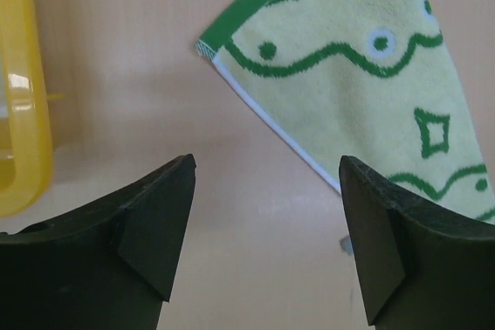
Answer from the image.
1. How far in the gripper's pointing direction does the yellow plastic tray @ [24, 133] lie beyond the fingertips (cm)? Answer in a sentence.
Moving straight along its axis, the tool tip reaches the level of the yellow plastic tray @ [24, 133] after 0.8 cm.
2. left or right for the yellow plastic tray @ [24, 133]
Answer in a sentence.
In the photo, the yellow plastic tray @ [24, 133] is found to the left of the gripper.
